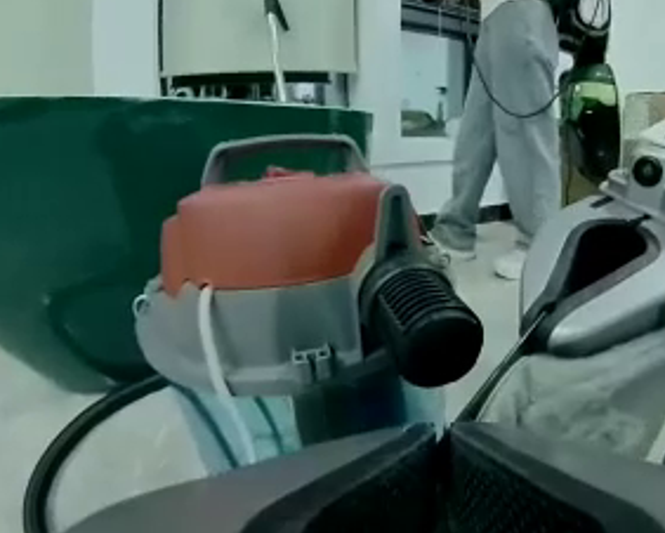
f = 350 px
**Question:** Work out whether pixel (180, 437) or pixel (527, 399) is the more distant one.
[A] pixel (527, 399)
[B] pixel (180, 437)
**Answer:** [B]

**Question:** Say which is nearer to the lens: pixel (246, 79) or pixel (199, 152).
[A] pixel (199, 152)
[B] pixel (246, 79)
**Answer:** [A]

**Question:** Work out whether pixel (505, 244) or pixel (496, 317) is the more distant one.
[A] pixel (496, 317)
[B] pixel (505, 244)
**Answer:** [B]

**Question:** Pixel (387, 175) — depth?
[A] 104 inches
[B] 56 inches
[C] 356 inches
[D] 193 inches
**Answer:** [B]

**Question:** Give the 3D distance separating pixel (505, 244) and pixel (496, 317).
[A] 24 inches
[B] 58 inches
[C] 38 inches
**Answer:** [A]

